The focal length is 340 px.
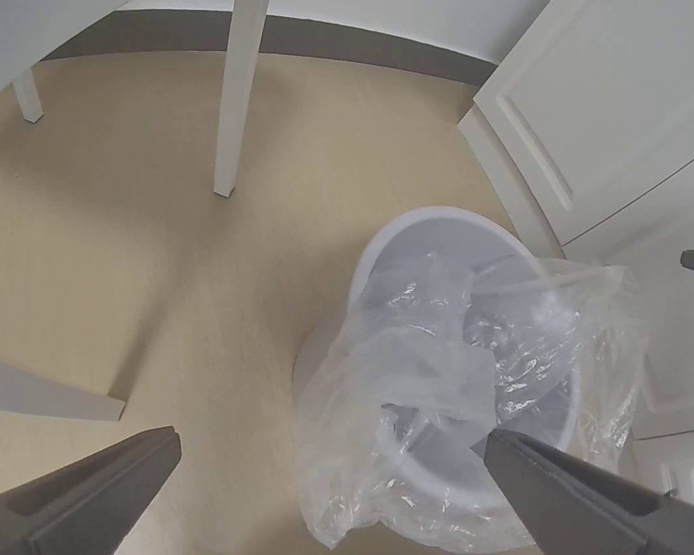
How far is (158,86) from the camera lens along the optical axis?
1.683 ft

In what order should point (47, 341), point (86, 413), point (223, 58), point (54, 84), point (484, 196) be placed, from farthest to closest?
point (484, 196) > point (223, 58) > point (54, 84) > point (47, 341) > point (86, 413)

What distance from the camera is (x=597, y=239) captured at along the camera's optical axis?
52.8cm

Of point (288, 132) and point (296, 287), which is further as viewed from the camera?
point (288, 132)

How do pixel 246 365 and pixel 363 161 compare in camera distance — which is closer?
pixel 246 365

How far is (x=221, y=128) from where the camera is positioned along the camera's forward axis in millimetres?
366

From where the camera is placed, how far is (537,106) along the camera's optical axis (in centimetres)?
57.6

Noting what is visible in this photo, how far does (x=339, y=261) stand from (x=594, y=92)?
21.22 inches

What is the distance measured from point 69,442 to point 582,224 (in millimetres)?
833

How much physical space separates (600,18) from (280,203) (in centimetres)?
64.7

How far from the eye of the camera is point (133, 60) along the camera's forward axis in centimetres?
51.7

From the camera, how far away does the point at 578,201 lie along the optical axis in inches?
21.54

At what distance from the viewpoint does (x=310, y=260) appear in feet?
1.60

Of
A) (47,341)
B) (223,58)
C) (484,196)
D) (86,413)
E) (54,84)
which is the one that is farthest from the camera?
(484,196)

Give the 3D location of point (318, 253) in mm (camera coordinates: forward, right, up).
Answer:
(497, -43, 36)

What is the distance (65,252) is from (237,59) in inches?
12.81

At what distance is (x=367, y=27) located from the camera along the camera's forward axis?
2.209ft

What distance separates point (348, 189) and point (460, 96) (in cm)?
57.7

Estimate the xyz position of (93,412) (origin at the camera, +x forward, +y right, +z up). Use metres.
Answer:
(0.235, -0.217, -0.119)

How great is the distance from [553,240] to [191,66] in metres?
0.80

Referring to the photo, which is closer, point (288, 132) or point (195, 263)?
point (195, 263)

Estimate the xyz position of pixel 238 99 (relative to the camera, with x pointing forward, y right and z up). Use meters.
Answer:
(0.332, -0.118, 0.195)

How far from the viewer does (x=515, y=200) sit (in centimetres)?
68.6
